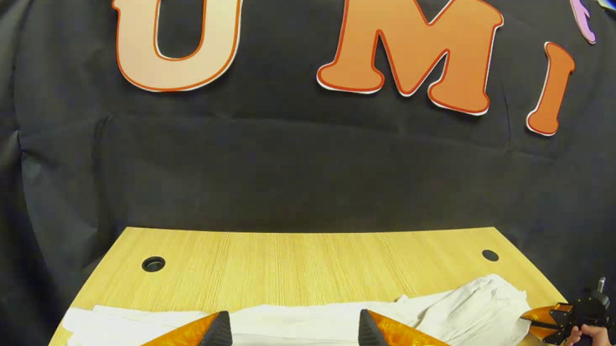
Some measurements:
Between the surface at <249, 102> and the surface at <444, 268>, which is nearer the lens?
A) the surface at <444, 268>
B) the surface at <249, 102>
B) the surface at <249, 102>
What is the Euclidean distance between the surface at <444, 268> and the surface at <249, 102>?
A) 37.2 cm
B) 23.5 cm
A) 37.2 cm
Find the depth of the surface at <305, 203>.
A) 100.1 cm
B) 37.4 cm
C) 61.2 cm
D) 163.8 cm
B) 37.4 cm
